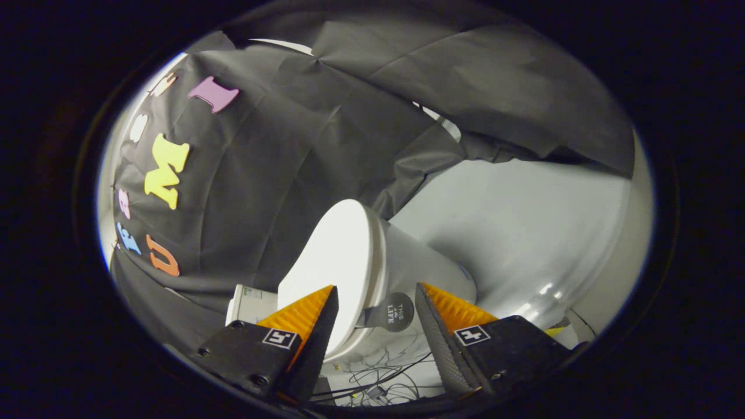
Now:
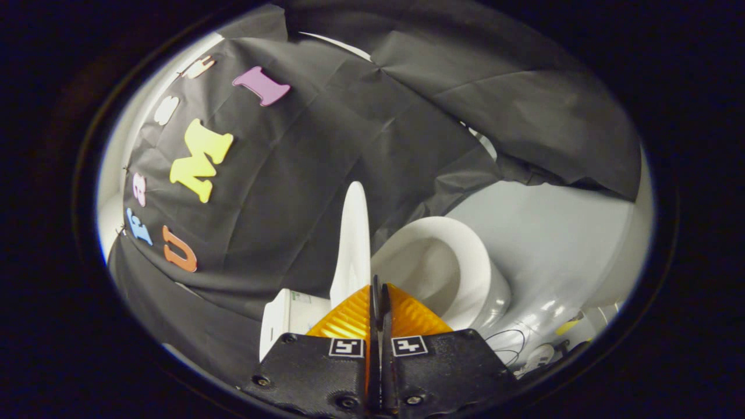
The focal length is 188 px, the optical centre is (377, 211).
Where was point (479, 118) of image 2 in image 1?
[420, 92]
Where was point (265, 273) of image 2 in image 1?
[237, 272]
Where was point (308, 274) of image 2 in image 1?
[276, 270]
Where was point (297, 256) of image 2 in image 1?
[263, 254]
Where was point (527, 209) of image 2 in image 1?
[493, 190]
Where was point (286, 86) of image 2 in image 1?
[235, 90]
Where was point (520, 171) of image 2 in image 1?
[485, 149]
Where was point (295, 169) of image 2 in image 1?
[248, 168]
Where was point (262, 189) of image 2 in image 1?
[222, 191]
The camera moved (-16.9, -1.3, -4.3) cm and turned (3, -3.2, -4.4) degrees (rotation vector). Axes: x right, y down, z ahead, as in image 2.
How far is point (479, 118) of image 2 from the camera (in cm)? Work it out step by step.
In image 1: (420, 92)
Lens distortion: too large to triangulate
Depth by eye: about 53.3 cm
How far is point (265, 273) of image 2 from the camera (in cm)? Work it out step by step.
In image 1: (237, 272)
Lens distortion: too large to triangulate
Depth by eye: about 93.3 cm
